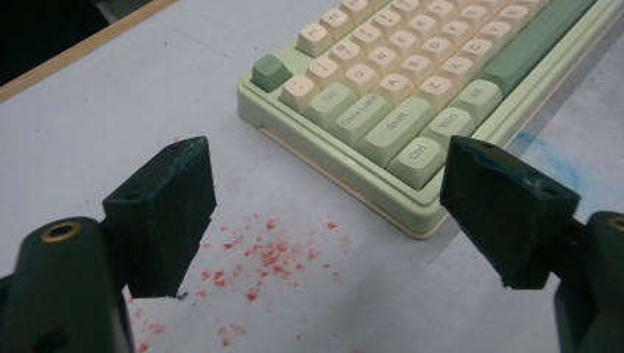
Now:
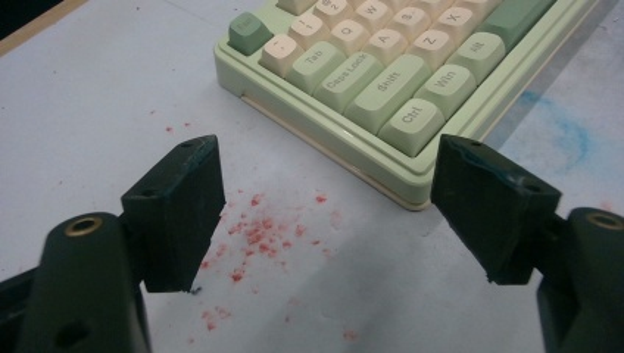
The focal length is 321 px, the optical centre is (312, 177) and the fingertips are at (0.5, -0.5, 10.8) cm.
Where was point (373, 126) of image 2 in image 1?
[382, 160]
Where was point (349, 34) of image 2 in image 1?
[361, 77]
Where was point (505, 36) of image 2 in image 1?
[501, 84]
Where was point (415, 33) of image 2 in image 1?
[421, 78]
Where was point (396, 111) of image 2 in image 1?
[403, 147]
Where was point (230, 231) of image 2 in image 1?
[246, 253]
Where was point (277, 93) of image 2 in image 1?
[294, 126]
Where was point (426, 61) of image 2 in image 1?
[430, 103]
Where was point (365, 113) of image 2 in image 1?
[375, 149]
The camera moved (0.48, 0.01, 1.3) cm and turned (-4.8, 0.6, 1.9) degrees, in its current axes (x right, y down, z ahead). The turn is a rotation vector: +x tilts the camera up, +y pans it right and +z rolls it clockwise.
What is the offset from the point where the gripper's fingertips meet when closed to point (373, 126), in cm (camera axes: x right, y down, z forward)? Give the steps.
Match in image 1: (382, 160)
Lens distortion: small
Corrected for the turn = (382, 160) rotated by (4.8, -0.6, -1.9) degrees = (378, 131)
Shift in x = 378 - 373 = 5 px, too small to triangulate
Depth ≈ 13.3 cm
Right of the camera = (x - centre x) · depth / focal length = (373 - 312) · 13.3 / 321 = 2.5 cm
Down from the camera = (y - centre y) · depth / focal length = (126 - 177) · 13.3 / 321 = -2.1 cm
From the fingertips = (right, down, depth) - fingertips = (2.5, -2.1, 13.3) - (0.5, -0.5, 10.8) = (2.0, -1.6, 2.5) cm
Between the fingers? no
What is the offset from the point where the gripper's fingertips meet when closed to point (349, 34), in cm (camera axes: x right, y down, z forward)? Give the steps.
Match in image 1: (361, 77)
Lens distortion: small
Corrected for the turn = (361, 77) rotated by (4.8, -0.6, -1.9) degrees = (355, 45)
Shift in y = 45 - 34 = 11 px
Pixels from centre = 45 - 177 = -132 px
Depth = (focal length · move down - pixels from centre · move ahead) / shift = (321 · 0.01 - (-132) · 1.3) / 11 = (3.21 - (-171.6)) / 11 = 174.81 / 11 = 15.9 cm
Right of the camera = (x - centre x) · depth / focal length = (349 - 312) · 15.9 / 321 = 1.8 cm
Down from the camera = (y - centre y) · depth / focal length = (34 - 177) · 15.9 / 321 = -7.1 cm
From the fingertips = (right, down, depth) - fingertips = (1.8, -7.1, 15.9) - (0.5, -0.5, 10.8) = (1.3, -6.6, 5.1) cm
Between the fingers? no
